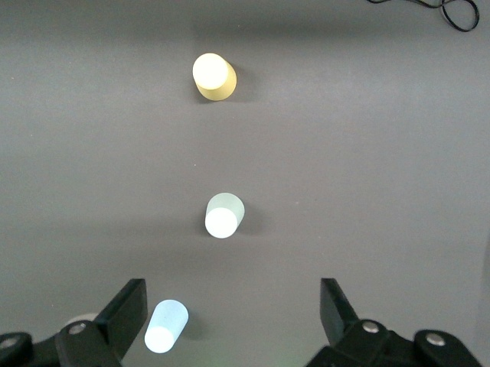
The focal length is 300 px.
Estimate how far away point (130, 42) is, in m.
0.55
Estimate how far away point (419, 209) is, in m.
0.59
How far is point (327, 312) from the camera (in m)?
0.14
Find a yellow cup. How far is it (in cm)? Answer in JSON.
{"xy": [213, 75], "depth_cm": 47.2}
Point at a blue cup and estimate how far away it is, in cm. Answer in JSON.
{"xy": [166, 326], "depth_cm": 55.5}
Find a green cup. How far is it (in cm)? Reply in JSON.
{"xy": [223, 215], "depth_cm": 51.1}
